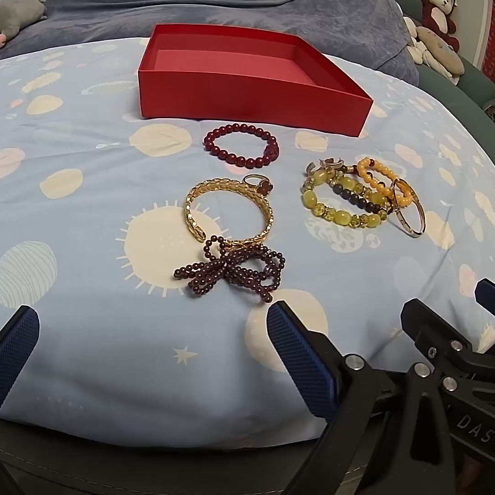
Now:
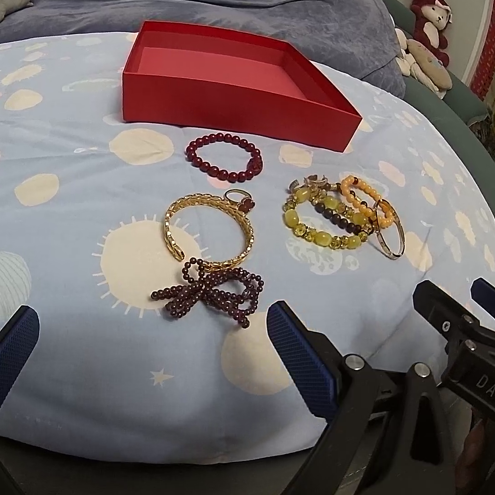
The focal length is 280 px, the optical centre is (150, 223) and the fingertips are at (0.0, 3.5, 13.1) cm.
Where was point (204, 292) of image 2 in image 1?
[226, 269]
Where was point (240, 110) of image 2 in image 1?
[254, 101]
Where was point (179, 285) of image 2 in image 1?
[201, 262]
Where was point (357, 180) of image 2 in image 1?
[373, 162]
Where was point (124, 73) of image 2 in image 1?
[140, 71]
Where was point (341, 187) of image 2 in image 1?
[357, 169]
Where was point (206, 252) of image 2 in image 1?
[227, 233]
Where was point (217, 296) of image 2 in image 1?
[240, 273]
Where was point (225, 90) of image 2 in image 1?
[239, 83]
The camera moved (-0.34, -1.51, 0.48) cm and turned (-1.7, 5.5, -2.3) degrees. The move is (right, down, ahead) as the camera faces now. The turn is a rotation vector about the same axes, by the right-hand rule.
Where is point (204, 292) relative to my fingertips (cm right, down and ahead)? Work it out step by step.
In image 1: (226, 269)
Lens distortion: small
Without the rotation = (226, 269) rotated by (1.7, -5.5, 2.3) degrees = (196, 262)
Parallax in y = 262 - 292 = -30 px
Pixels from centre = 262 - 223 = 39 px
Depth = (focal length · move down - pixels from centre · move ahead) / parallax = (280 · (-1.51) - 39 · 0.48) / (-30) = (-422.8 - 18.72) / (-30) = -441.52 / (-30) = 14.7 cm
Right of the camera ≈ 2.9 cm
Down from the camera ≈ 3.8 cm
From the fingertips = (right, down, depth) - fingertips = (2.9, 3.8, 14.7) - (0.0, 3.5, 13.1) = (2.9, 0.3, 1.6) cm
Between the fingers? maybe
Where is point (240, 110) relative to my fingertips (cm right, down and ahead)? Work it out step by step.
In image 1: (254, 101)
Lens distortion: too large to triangulate
Estimated depth ≈ 22.8 cm
Right of the camera ≈ 8.0 cm
Down from the camera ≈ -10.1 cm
From the fingertips = (right, down, depth) - fingertips = (8.0, -10.1, 22.8) - (0.0, 3.5, 13.1) = (8.0, -13.6, 9.7) cm
Between the fingers? no
